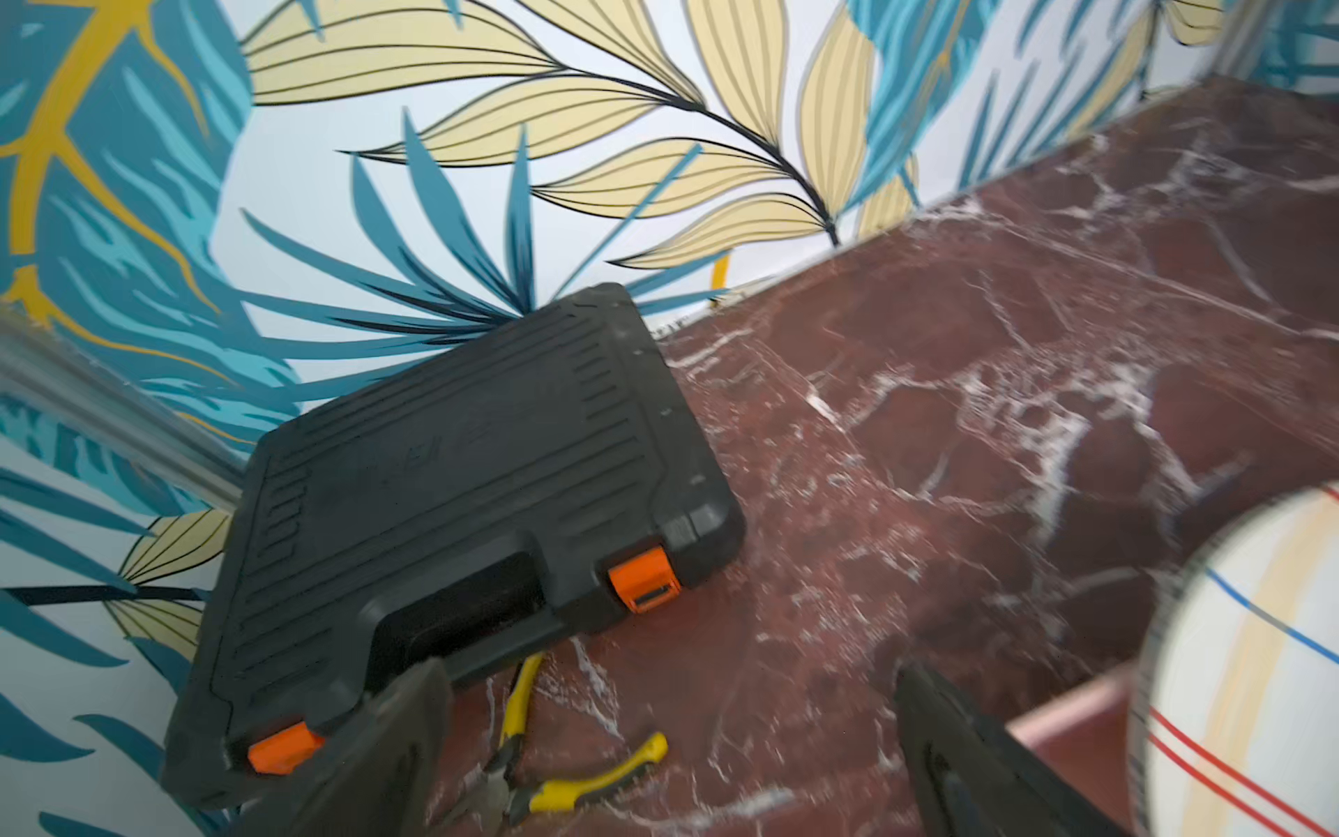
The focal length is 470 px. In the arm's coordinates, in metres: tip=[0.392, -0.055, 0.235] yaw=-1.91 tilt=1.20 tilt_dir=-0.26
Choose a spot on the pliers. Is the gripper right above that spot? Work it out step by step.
Pliers: pixel (563, 796)
Where the gripper would land: (748, 793)
Error right in the picture ≈ -0.105 m
Error up in the picture ≈ 0.000 m
Picture right, in the arm's axes = (cos(yaw), sin(yaw)) = (cos(-1.91), sin(-1.91)) = (-0.333, -0.943)
Picture up, in the arm's axes = (-sin(yaw), cos(yaw)) = (0.943, -0.333)
Move = error right × picture right + error up × picture up = -0.105 × (-0.333, -0.943) + 0.000 × (0.943, -0.333) = (0.035, 0.099) m
New position = tip + move = (0.392, -0.055) + (0.035, 0.099) = (0.427, 0.044) m
Distance to move = √(0.035² + 0.099²) = 0.105 m
Lined up (within 0.02 m)? 0.105 ≥ 0.02, so no
